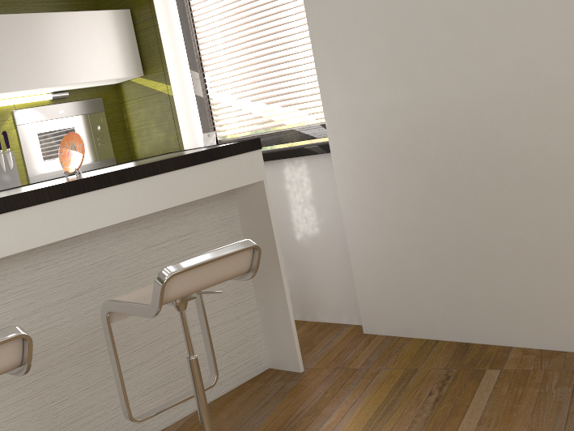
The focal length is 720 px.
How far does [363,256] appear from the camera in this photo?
3.72 meters

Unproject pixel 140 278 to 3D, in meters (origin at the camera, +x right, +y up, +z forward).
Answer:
(-0.62, -0.27, 3.01)

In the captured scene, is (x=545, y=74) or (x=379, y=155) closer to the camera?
(x=545, y=74)

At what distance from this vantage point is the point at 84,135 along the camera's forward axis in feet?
15.3

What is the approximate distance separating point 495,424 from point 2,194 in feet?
6.51

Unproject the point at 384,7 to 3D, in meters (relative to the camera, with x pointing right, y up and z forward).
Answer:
(0.45, 0.95, 3.31)

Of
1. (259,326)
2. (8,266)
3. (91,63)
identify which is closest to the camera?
(8,266)

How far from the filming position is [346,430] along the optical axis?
276 cm

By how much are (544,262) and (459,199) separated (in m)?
0.45

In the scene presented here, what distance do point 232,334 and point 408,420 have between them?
982 millimetres

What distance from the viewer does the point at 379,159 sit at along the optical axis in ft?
11.5

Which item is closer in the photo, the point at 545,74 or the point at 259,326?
the point at 545,74

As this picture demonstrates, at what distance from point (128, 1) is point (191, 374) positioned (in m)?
3.01

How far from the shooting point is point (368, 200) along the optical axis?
362 cm

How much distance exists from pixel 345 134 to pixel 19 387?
194 cm

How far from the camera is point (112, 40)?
4.48 meters

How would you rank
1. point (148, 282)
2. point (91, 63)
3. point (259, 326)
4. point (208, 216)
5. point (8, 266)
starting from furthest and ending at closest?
1. point (91, 63)
2. point (259, 326)
3. point (208, 216)
4. point (148, 282)
5. point (8, 266)

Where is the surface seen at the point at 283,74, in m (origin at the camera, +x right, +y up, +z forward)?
(-0.02, 0.82, 4.17)

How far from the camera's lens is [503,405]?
2.75m

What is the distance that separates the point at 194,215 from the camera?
3.25 meters

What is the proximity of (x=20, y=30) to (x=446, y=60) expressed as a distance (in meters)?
2.40

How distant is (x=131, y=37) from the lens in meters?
4.59

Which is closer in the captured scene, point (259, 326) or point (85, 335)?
point (85, 335)
